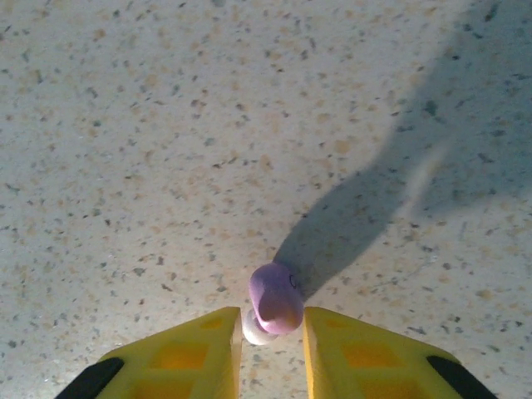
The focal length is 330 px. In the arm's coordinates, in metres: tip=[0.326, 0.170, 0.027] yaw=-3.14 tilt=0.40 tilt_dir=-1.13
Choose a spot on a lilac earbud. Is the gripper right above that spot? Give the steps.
Lilac earbud: pixel (276, 298)
Going straight down, the gripper lands at: (273, 318)
Offset right in the picture ≈ 0.000 m
Offset up in the picture ≈ 0.006 m
Picture right, in the arm's axes = (cos(yaw), sin(yaw)) = (cos(-3.14), sin(-3.14)) = (-1.000, -0.002)
Picture up, in the arm's axes = (-sin(yaw), cos(yaw)) = (0.002, -1.000)
Move = offset right × picture right + offset up × picture up = 0.000 × (-1.000, -0.002) + 0.006 × (0.002, -1.000) = (0.000, -0.006) m
New position = tip + move = (0.326, 0.170) + (0.000, -0.006) = (0.326, 0.164) m
Length of the move = √(0.000² + (-0.006)²) = 0.006 m
Lined up (within 0.02 m)? 0.006 < 0.02, so yes
